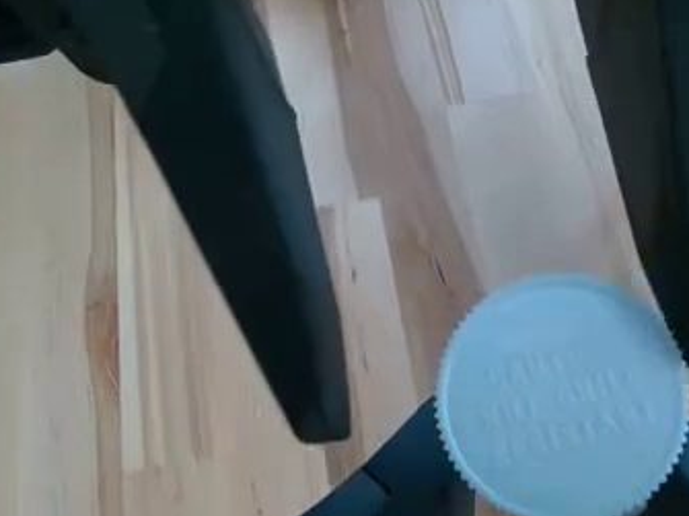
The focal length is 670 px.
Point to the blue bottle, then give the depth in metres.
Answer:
[564, 403], 0.066 metres

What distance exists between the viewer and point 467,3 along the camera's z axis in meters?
0.390

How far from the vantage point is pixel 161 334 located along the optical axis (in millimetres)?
332

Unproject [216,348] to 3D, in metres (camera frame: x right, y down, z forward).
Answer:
(-0.057, 0.042, 0.325)

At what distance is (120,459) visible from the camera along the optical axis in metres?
0.310

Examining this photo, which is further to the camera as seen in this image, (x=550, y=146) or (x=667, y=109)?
(x=550, y=146)

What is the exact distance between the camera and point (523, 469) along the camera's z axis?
0.065m

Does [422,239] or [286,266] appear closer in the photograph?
[286,266]

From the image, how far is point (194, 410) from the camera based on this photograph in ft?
1.029

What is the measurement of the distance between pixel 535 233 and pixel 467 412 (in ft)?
0.878

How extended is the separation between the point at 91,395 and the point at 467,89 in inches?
9.49

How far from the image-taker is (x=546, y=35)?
0.372 meters

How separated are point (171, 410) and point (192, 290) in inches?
2.27

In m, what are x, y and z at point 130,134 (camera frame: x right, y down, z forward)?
(-0.109, -0.065, 0.384)

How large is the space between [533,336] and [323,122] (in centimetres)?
31.1

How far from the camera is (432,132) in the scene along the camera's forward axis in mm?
356

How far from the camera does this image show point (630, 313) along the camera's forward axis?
0.223ft

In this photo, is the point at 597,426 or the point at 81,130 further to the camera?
the point at 81,130
